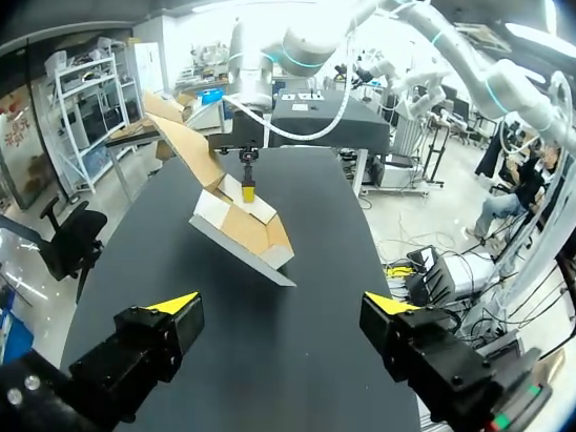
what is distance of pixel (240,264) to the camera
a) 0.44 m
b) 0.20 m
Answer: a
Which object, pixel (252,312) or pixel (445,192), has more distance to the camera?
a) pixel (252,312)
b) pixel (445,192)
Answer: b
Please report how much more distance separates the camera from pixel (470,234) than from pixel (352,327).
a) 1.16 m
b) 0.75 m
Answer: a
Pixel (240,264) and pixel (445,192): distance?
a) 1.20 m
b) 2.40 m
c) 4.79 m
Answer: b
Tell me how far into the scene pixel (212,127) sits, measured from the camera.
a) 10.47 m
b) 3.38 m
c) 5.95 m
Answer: b
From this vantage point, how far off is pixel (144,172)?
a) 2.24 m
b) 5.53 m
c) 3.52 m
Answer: a
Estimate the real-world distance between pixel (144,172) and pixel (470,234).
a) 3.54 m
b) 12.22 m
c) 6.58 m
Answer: a
